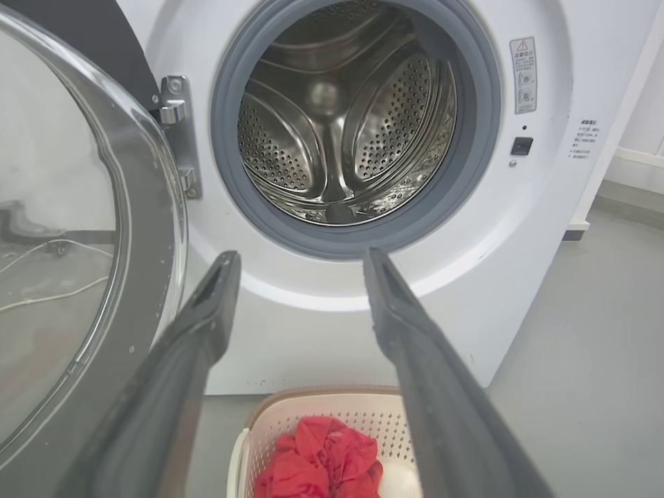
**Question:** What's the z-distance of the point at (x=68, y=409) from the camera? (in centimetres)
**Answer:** ~26.2 centimetres

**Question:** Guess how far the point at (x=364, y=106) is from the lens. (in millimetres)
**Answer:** ~729 millimetres

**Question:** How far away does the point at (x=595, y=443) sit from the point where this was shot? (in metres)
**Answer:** ~0.631 metres

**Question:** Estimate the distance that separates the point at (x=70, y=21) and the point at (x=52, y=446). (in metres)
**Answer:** ~0.320 metres

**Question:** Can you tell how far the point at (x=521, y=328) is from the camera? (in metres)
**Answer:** ~0.856 metres

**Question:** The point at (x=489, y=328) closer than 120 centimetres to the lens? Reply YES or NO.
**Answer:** YES

